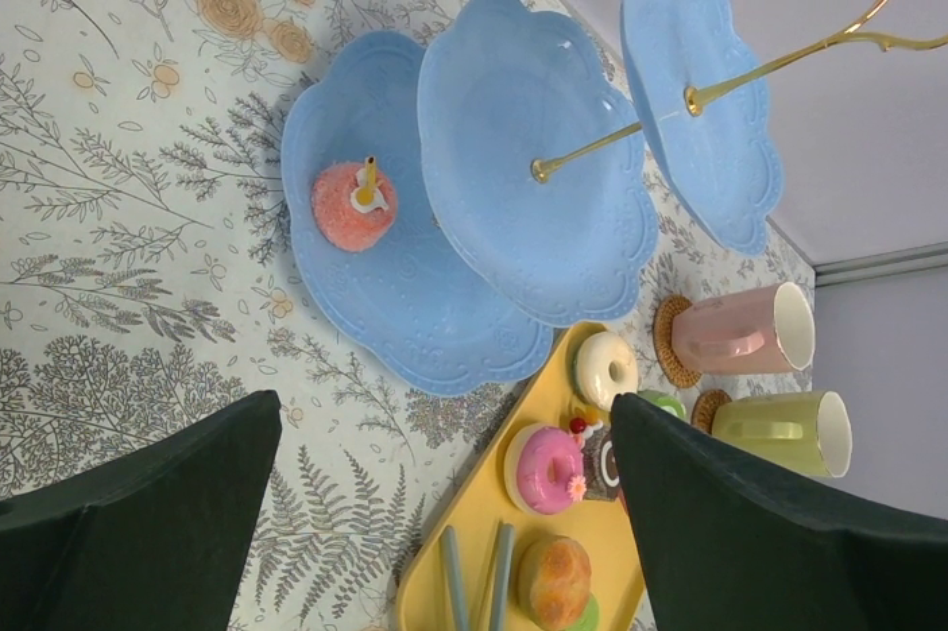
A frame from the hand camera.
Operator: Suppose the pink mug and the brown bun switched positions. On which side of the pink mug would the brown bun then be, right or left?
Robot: Right
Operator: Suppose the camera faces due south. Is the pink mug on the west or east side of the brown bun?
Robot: West
